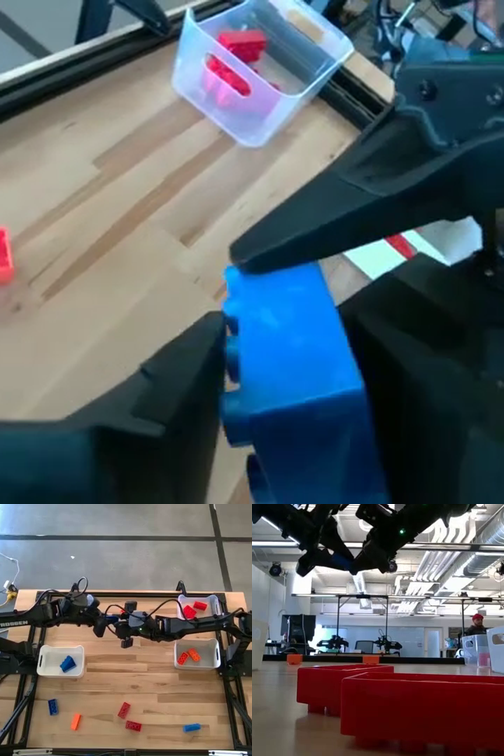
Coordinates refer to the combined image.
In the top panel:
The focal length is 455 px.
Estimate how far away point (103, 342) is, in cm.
31.3
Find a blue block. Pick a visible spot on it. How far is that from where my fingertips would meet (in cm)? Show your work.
Where the fingertips would meet: pixel (294, 335), depth ≈ 11.0 cm
Blue block: pixel (284, 363), depth ≈ 8.9 cm
Ahead = object depth - fingertip depth = 8.9 - 11.0 = -2.1 cm
Right of the fingertips ≈ -0.4 cm
Down from the fingertips ≈ 0.2 cm
Total distance = √(ahead² + right² + down²) = √((-2.1)² + (-0.4)² + 0.2²) = 2.1 cm
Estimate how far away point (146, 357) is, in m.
0.319
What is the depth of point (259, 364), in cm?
9.0
